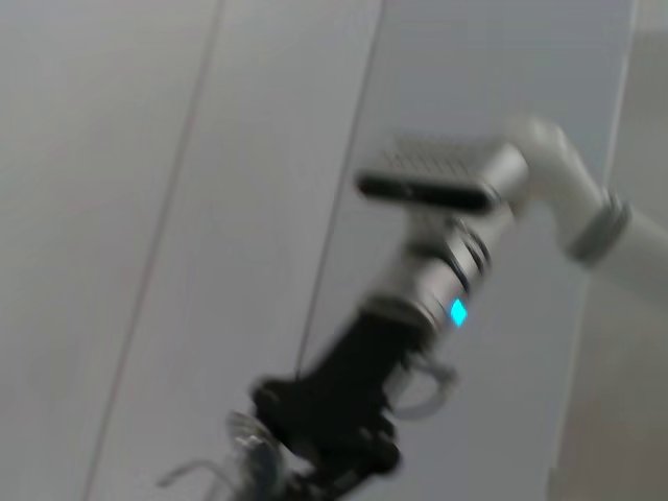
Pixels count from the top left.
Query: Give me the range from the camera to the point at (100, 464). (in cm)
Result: 64.0
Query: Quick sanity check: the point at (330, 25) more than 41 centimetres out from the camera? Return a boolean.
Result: True
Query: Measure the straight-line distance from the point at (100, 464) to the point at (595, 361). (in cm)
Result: 133.7
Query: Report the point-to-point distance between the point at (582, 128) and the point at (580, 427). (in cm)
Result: 95.7
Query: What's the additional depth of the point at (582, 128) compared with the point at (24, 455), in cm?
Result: 36.7
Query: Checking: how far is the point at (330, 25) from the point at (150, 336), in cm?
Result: 52.8
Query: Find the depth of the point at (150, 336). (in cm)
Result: 67.1
